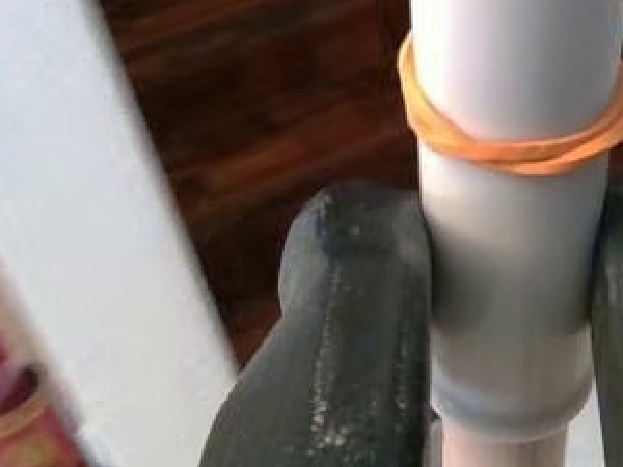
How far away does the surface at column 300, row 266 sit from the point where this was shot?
about 8.0 cm
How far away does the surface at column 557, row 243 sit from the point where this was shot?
about 8.3 cm
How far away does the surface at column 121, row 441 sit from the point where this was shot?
about 85.4 cm
